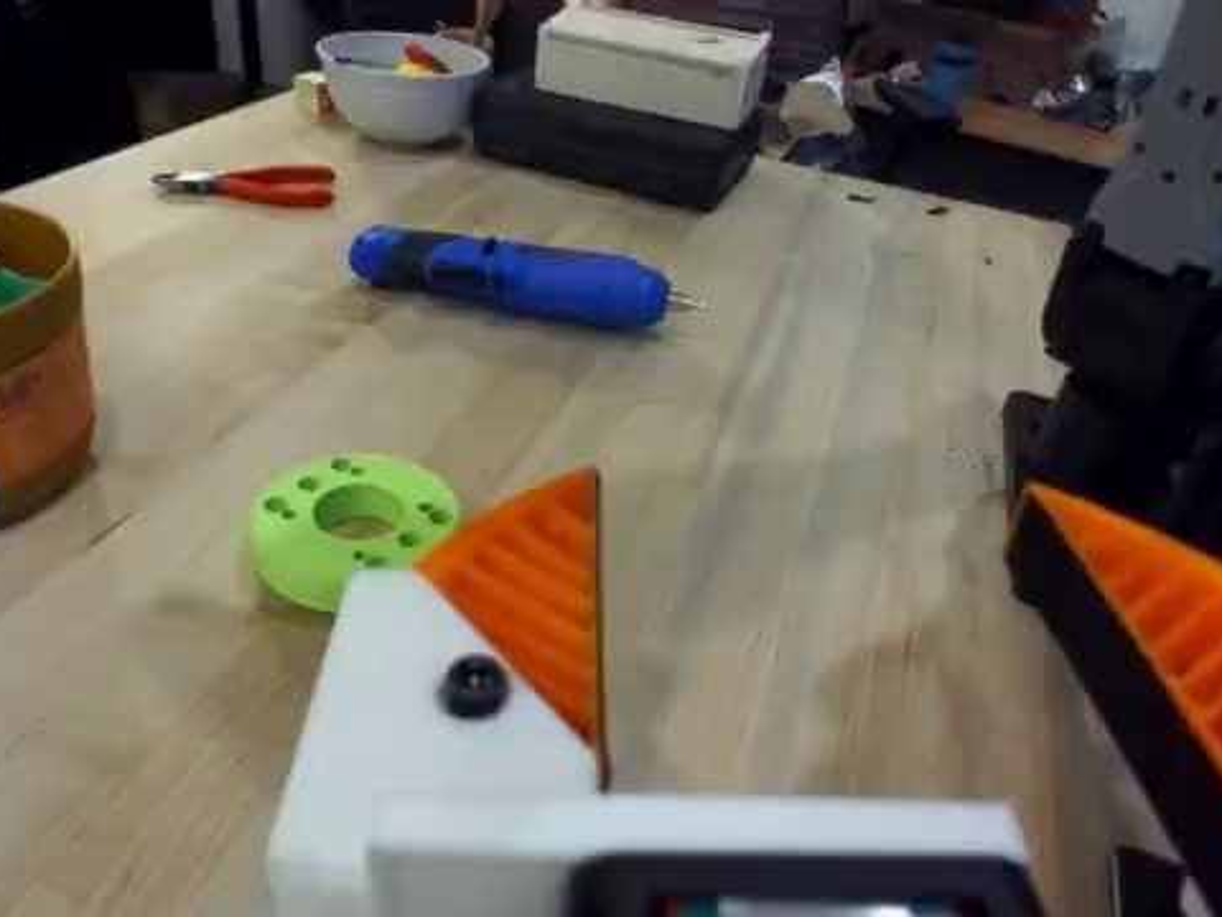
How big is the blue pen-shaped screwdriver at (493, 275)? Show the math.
True span ≈ 23.7 cm
Edges: (349, 255), (702, 304)
Apparent span = √((702 - 349)² + (304 - 255)²) = 356 px
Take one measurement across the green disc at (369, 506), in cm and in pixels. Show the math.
True span ≈ 8.8 cm
Edges: (257, 573), (431, 471)
Apparent span = √((431 - 257)² + (573 - 471)²) = 202 px
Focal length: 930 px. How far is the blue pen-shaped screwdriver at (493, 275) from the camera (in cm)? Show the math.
Depth = focal length · true span / apparent span = 930 · 23.7 / 356 = 61.9 cm
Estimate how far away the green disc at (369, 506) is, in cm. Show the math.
Depth = focal length · true span / apparent span = 930 · 8.8 / 202 = 40.5 cm
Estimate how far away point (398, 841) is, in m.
0.101
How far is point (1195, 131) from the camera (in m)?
0.354
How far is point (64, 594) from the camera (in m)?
0.365
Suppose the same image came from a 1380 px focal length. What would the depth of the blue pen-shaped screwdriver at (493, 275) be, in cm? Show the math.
Depth = focal length · true span / apparent span = 1380 · 23.7 / 356 = 91.9 cm
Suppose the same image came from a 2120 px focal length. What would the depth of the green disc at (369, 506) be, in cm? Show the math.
Depth = focal length · true span / apparent span = 2120 · 8.8 / 202 = 92.4 cm
